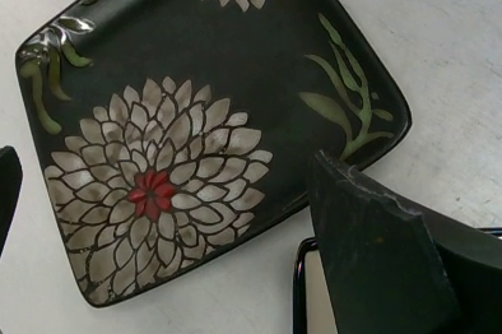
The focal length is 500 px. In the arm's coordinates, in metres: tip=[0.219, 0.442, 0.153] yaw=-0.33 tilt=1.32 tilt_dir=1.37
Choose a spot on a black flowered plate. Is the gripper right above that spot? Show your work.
Black flowered plate: at (184, 91)
Spot straight below the gripper: (265, 223)
Gap right in the picture: about -0.049 m
Gap up in the picture: about 0.085 m
Picture right, in the arm's axes = (cos(yaw), sin(yaw)) = (cos(-0.33), sin(-0.33)) = (0.946, -0.324)
Picture up, in the arm's axes = (-sin(yaw), cos(yaw)) = (0.324, 0.946)
Move = gap right * picture right + gap up * picture up = -0.049 * (0.946, -0.324) + 0.085 * (0.324, 0.946) = (-0.019, 0.096) m
Target = tip + move = (0.219, 0.442) + (-0.019, 0.096) = (0.200, 0.538) m
Length of the move = sqrt((-0.019)^2 + 0.096^2) = 0.098 m
Lined up (within 0.02 m)? 0.098 >= 0.02, so no
